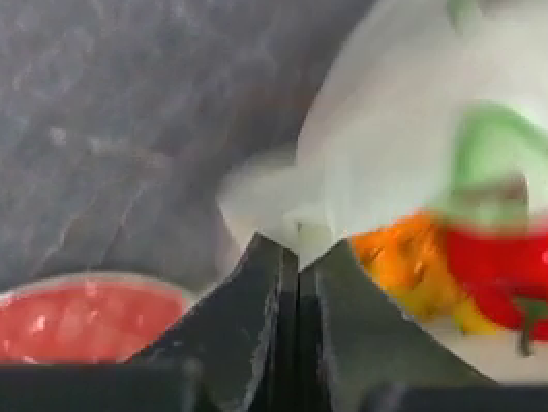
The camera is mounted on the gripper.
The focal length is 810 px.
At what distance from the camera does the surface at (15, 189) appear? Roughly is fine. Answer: Looks like 0.43 metres.
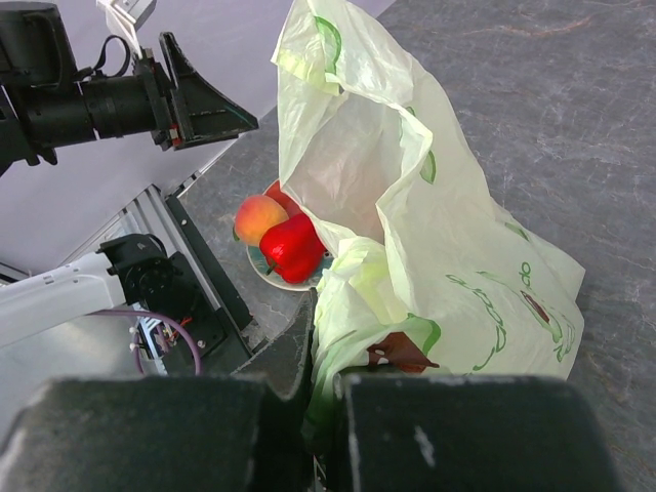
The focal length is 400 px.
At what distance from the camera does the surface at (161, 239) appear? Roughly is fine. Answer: Looks like 0.71 metres.
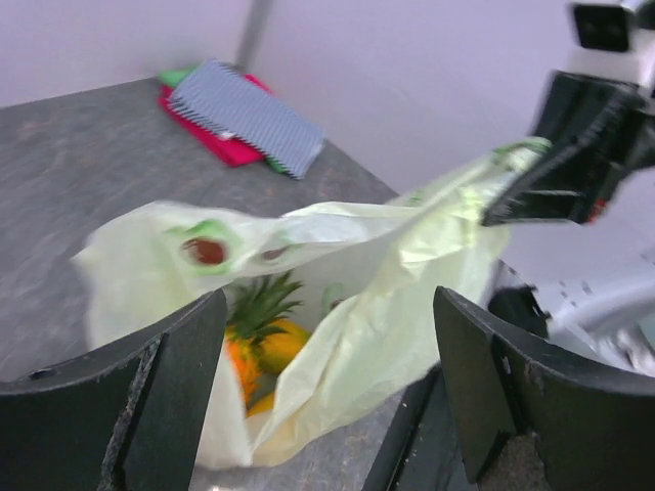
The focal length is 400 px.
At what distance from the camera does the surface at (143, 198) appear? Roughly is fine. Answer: Looks like 0.58 metres.
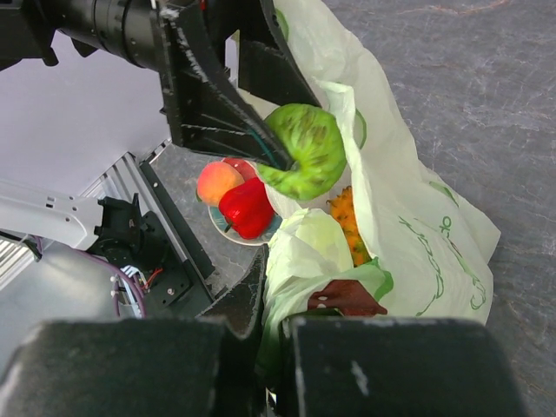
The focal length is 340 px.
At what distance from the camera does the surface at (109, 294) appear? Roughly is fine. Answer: Looks like 0.62 metres.
